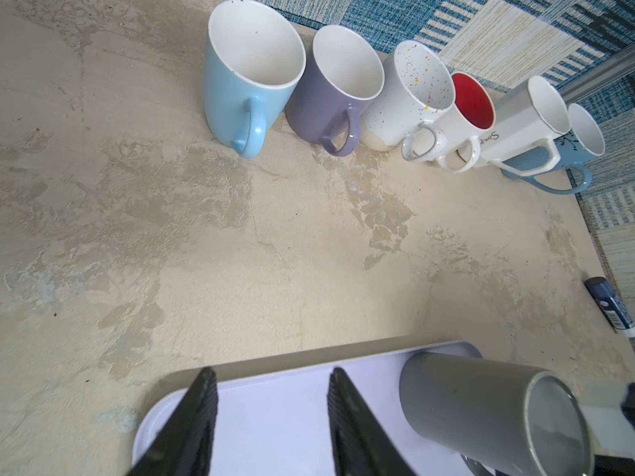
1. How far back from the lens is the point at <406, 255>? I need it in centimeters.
The z-distance from the camera to the point at <406, 255> is 37.1 cm.
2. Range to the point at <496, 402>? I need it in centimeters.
The point at <496, 402> has a depth from the camera of 23.8 cm.
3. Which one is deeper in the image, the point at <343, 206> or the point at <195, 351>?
Looking at the point at <195, 351> and the point at <343, 206>, the one further back is the point at <343, 206>.
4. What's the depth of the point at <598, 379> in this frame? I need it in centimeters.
From where the picture was taken, the point at <598, 379> is about 48.9 cm away.
